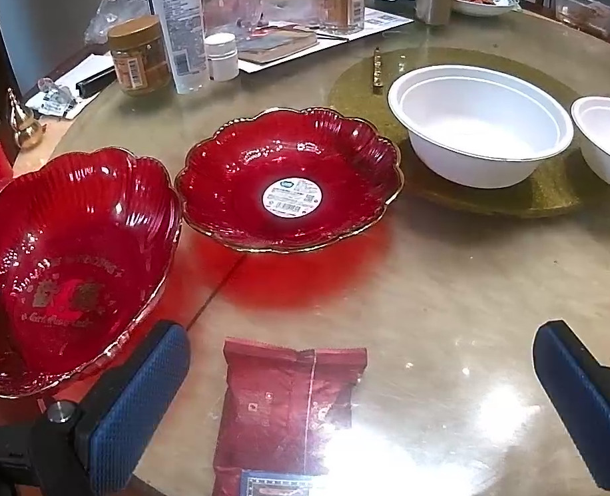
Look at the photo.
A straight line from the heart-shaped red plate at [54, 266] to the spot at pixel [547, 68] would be 66.8 cm long.
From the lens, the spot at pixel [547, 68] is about 50.0 cm away.
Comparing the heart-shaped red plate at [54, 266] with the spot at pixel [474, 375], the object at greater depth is the heart-shaped red plate at [54, 266].
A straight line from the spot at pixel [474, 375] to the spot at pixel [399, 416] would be 5.5 cm long.
